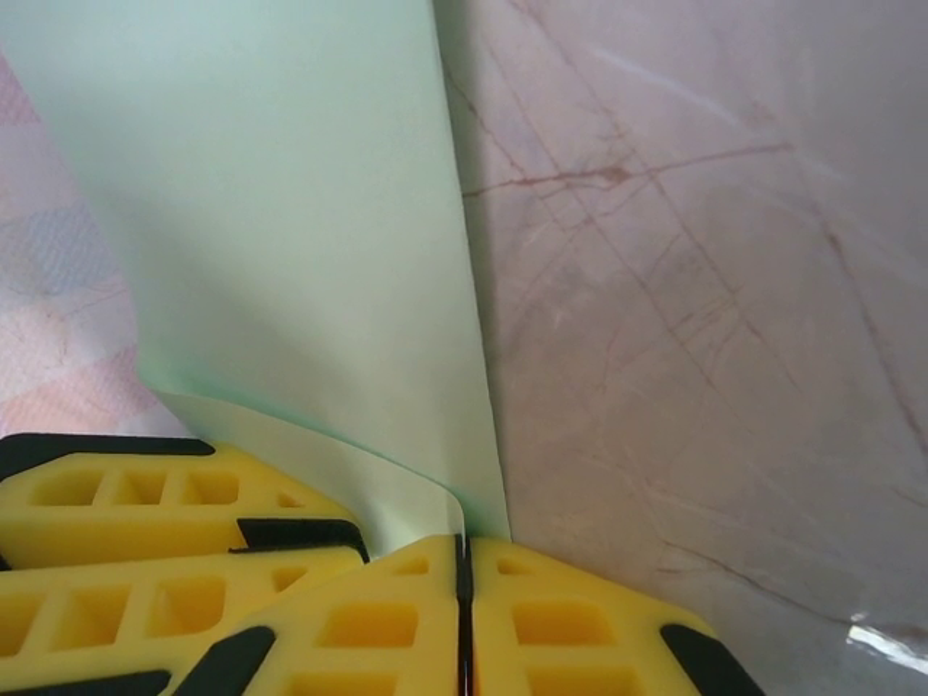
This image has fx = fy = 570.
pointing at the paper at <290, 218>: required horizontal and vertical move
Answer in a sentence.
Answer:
Slide 2 cm to the left and 5 cm up.
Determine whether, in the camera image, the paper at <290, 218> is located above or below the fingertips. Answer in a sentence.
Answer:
In the camera image, the paper at <290, 218> is above the fingertips.
